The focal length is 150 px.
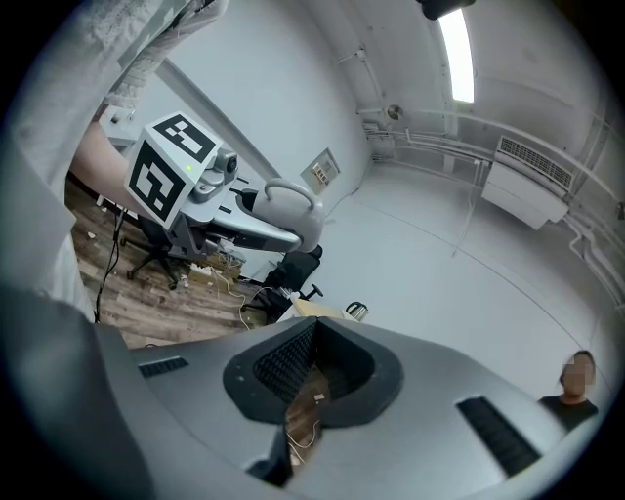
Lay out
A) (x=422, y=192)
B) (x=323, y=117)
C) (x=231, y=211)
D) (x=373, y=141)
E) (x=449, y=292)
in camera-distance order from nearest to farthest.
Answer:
1. (x=231, y=211)
2. (x=449, y=292)
3. (x=323, y=117)
4. (x=422, y=192)
5. (x=373, y=141)

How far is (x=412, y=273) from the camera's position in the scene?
1361mm

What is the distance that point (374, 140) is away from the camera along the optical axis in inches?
71.88

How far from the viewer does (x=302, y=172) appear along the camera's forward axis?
1.615 m

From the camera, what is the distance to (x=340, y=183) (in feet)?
6.632

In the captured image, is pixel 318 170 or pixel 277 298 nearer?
pixel 277 298

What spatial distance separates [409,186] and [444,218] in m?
0.671

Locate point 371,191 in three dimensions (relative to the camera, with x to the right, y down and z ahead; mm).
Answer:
(851, -831, 2052)

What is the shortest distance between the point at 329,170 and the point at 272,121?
92.4cm

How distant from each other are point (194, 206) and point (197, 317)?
49.14 inches

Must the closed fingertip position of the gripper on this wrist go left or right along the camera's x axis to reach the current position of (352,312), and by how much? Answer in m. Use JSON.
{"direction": "right", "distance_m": 0.350}

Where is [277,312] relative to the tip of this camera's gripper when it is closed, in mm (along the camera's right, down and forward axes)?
(-384, 645, 1361)

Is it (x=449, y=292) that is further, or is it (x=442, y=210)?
(x=442, y=210)

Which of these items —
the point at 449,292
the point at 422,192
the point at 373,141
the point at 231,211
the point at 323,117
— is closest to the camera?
the point at 231,211

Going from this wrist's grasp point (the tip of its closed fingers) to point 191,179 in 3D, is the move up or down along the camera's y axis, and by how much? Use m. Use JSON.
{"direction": "up", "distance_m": 0.108}

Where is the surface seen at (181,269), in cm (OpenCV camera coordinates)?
(-122.8, 20.0, 107.8)

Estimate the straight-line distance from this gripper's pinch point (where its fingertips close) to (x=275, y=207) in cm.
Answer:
13.0

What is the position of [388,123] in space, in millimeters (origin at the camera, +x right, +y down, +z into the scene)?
(937, -1581, 1437)

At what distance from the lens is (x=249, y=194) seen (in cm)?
17.9

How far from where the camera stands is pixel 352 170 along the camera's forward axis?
2017 mm

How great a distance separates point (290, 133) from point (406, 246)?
1.751 m

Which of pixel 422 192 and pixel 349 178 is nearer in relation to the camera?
pixel 422 192

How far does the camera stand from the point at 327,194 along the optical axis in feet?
6.570

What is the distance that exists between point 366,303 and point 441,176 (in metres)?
1.933

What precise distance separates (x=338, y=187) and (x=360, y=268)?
1.189 meters

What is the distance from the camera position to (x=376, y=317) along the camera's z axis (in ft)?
4.488

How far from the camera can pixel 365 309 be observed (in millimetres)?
1247
